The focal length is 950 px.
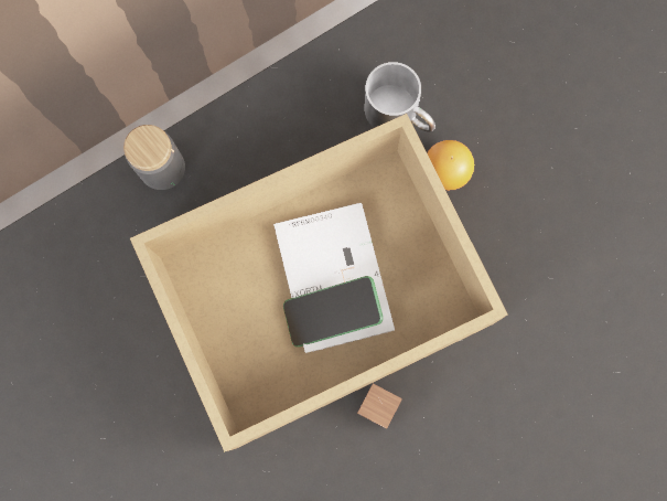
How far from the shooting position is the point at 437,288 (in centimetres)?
134.2

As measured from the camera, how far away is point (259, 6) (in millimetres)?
1941

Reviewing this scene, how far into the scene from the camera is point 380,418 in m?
1.270

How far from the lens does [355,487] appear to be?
1.298m

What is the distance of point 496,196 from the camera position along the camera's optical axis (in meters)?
1.368

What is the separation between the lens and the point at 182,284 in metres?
1.348

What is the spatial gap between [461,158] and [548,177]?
150 millimetres

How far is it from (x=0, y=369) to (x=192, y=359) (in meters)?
0.307

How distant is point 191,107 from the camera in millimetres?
2097

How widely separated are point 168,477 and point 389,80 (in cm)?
64.1

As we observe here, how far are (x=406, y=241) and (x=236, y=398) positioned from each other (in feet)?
1.069

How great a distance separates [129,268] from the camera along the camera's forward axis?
1.356m

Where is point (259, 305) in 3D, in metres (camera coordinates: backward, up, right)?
(-1.342, -0.077, -0.104)

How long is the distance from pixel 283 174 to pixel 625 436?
597 millimetres

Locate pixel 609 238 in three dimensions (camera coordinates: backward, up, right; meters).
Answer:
(-1.355, 0.017, 0.400)

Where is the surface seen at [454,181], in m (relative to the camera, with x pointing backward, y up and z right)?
(-1.319, 0.097, 0.170)

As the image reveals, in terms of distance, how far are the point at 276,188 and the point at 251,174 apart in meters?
0.115

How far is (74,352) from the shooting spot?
133.6cm
